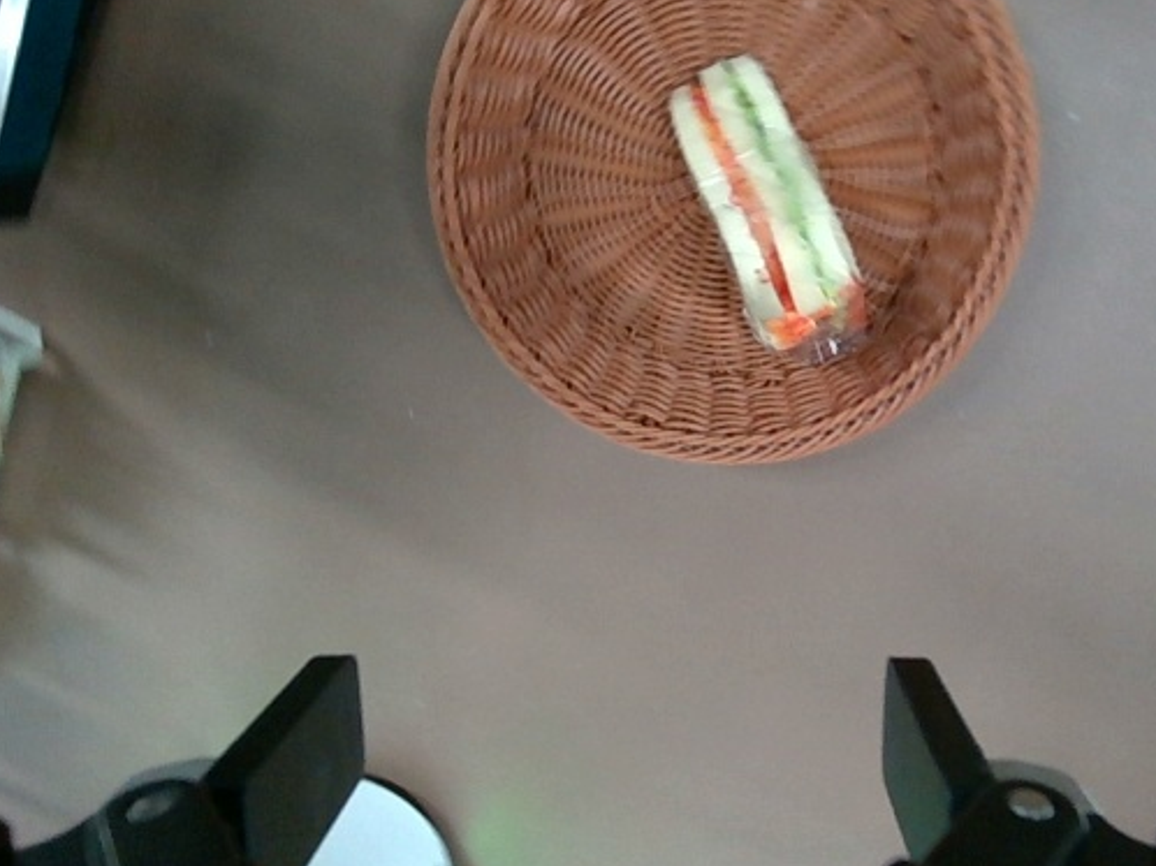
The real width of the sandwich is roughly 0.048 metres.
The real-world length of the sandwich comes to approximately 0.162 metres.
